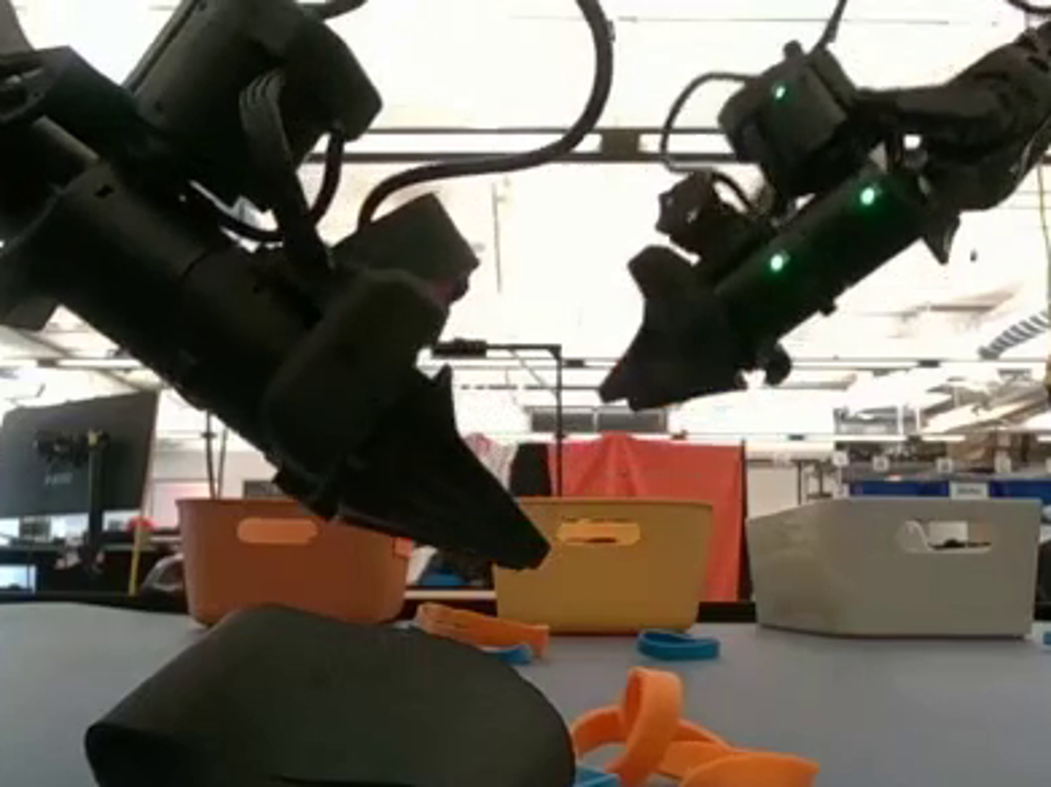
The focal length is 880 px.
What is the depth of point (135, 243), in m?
0.29
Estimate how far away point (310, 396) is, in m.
0.23
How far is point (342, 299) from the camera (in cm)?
24.2
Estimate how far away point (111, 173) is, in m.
0.30
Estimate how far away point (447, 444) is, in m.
0.30
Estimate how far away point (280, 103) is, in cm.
29.7
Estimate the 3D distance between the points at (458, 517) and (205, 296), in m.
0.11
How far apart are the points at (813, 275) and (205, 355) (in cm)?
34.6
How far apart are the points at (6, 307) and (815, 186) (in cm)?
43.3
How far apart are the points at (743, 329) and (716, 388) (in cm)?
6.7
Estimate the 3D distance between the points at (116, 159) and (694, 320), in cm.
27.9
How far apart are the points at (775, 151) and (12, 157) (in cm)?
39.4
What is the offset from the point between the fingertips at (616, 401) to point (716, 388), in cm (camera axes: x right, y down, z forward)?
6.5, -0.8, -0.6
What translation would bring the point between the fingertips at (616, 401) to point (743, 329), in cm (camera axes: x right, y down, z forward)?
6.7, -3.6, -6.7
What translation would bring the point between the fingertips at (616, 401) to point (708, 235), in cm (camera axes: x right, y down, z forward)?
4.8, -9.4, -6.0
